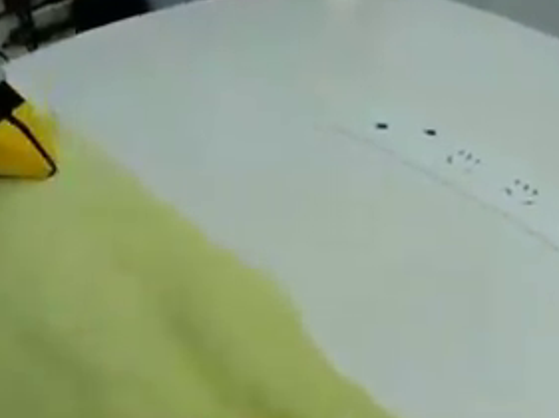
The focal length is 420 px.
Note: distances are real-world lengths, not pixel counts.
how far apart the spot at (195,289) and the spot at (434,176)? As the crow flies, the spot at (195,289) to the spot at (434,176) is 15.2 cm.
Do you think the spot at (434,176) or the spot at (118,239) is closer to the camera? Depth-wise, of the spot at (434,176) and the spot at (118,239), the nearer is the spot at (118,239).
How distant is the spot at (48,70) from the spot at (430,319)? Between the spot at (430,319) and the spot at (48,70), the distance is 45.4 cm.
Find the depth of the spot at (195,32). Seen from the camera, the spot at (195,32) lies at a depth of 46.9 cm.
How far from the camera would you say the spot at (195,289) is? The distance from the camera to the spot at (195,289) comes out to 16.0 cm.
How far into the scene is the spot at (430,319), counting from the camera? The spot at (430,319) appears at a camera distance of 15.7 cm.
